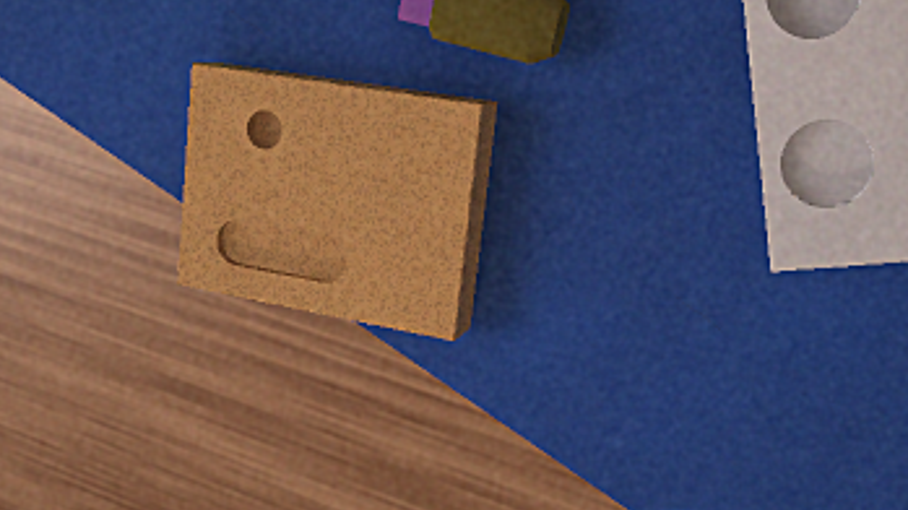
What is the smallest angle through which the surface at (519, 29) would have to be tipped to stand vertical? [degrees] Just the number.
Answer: 87
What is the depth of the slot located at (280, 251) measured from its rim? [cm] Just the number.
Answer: 0.3
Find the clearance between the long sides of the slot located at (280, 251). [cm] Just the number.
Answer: 1.5
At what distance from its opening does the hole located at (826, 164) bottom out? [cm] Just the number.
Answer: 0.5
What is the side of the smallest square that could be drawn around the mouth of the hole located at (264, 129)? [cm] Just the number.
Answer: 1.2
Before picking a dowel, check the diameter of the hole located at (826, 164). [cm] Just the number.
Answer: 2.4
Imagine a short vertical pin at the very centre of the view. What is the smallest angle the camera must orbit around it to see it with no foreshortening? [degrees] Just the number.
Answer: 70
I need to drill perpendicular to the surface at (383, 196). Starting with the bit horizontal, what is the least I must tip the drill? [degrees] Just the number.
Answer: 90
